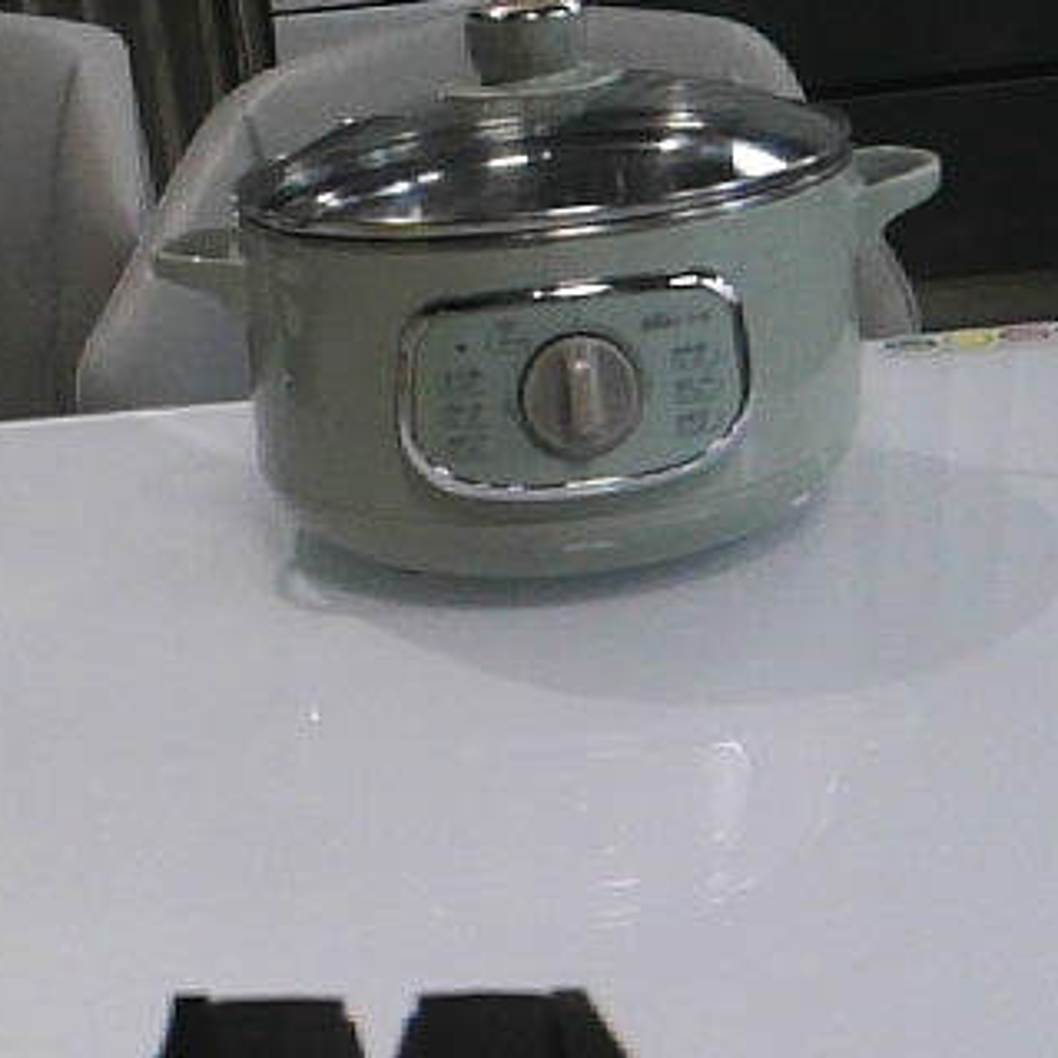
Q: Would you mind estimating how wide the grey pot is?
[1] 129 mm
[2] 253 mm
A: [2]
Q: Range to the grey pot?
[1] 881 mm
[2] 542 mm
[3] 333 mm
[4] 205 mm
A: [2]
